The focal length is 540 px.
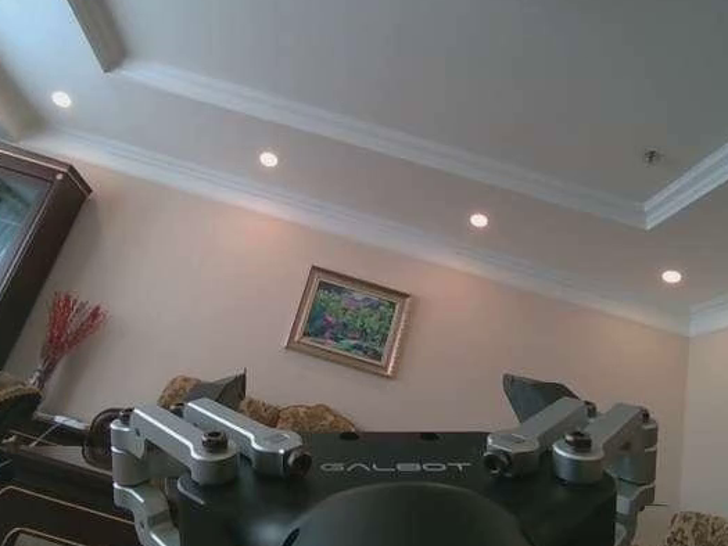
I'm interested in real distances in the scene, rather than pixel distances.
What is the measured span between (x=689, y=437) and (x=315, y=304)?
9.360 feet

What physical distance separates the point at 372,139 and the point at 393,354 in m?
1.538

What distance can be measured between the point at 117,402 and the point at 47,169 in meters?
1.650

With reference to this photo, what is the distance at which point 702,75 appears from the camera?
2.340 meters

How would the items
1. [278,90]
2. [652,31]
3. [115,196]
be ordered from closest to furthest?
[652,31]
[278,90]
[115,196]

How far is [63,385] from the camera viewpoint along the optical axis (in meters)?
3.615

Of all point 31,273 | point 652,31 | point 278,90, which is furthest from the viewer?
point 31,273

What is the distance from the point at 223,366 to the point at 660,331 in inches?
130.22

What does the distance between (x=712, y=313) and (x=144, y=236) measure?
4.280 m

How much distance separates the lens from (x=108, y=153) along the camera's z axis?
4156mm

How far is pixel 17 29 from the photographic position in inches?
123.01

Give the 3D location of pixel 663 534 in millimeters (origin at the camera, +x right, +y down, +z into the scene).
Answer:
(1981, 1732, 3652)

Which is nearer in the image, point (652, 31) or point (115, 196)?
point (652, 31)

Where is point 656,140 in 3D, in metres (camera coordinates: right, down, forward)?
(1.502, -0.681, 2.793)

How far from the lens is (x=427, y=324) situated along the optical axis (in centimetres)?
404.9

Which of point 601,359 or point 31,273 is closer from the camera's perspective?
point 31,273

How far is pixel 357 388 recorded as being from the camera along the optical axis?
151.46 inches

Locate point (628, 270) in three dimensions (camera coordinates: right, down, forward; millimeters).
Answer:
(1920, -15, 3970)

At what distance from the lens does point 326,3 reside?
248.6cm

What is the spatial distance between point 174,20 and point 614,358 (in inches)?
148.30

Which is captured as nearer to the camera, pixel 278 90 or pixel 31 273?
pixel 278 90

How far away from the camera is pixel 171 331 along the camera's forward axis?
381.2cm

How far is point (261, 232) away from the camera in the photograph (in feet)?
13.526
